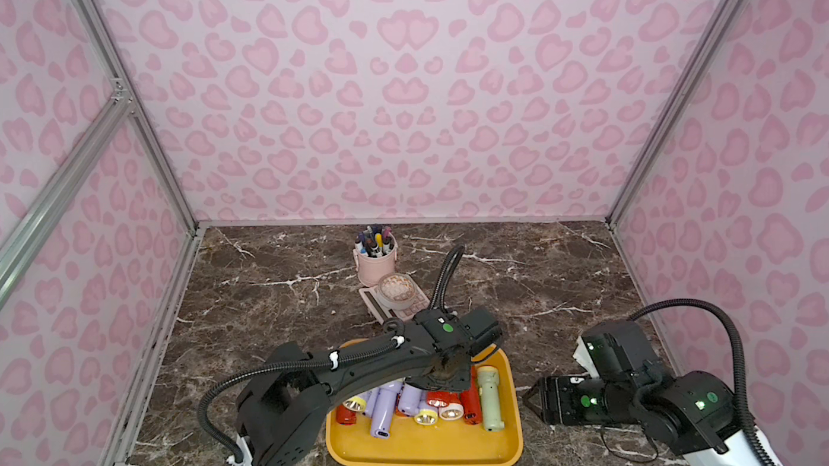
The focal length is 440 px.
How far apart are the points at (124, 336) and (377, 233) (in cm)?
60.7
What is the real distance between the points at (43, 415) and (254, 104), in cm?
72.2
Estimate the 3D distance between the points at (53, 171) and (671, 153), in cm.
128.1
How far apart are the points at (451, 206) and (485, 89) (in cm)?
34.1
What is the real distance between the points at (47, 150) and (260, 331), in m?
0.53
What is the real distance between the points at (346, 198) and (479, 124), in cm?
39.6
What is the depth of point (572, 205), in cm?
123.5
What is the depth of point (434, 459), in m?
0.85
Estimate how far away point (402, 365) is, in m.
0.57
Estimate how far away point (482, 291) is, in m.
1.08
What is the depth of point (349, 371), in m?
0.52
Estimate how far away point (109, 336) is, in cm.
92.7
